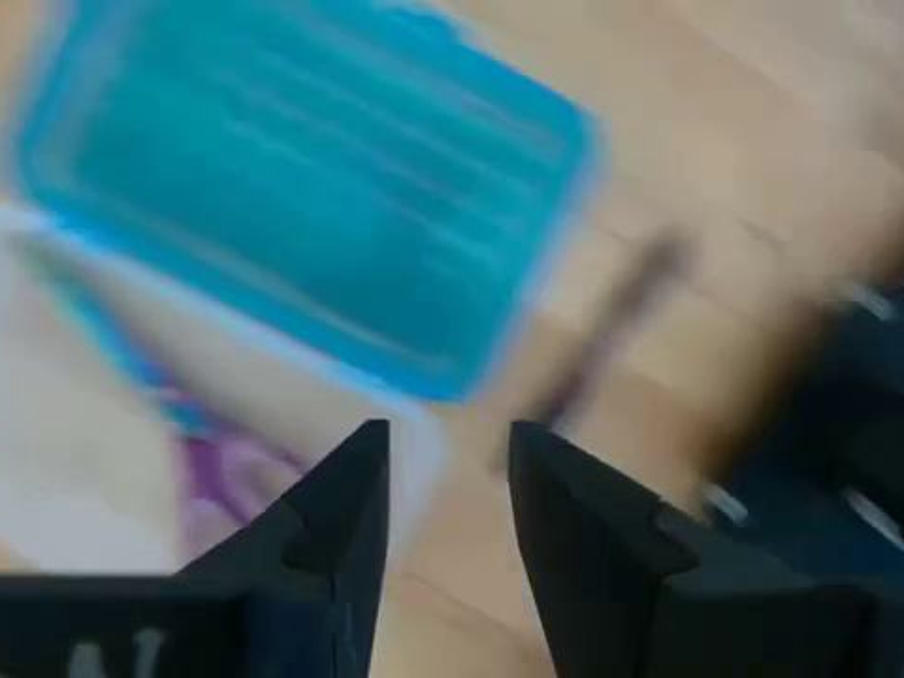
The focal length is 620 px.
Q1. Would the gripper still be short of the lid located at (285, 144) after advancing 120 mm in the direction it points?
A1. yep

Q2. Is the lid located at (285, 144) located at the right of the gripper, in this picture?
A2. nope

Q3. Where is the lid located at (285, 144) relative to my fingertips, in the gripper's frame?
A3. left: 59 mm / up: 42 mm / forward: 185 mm

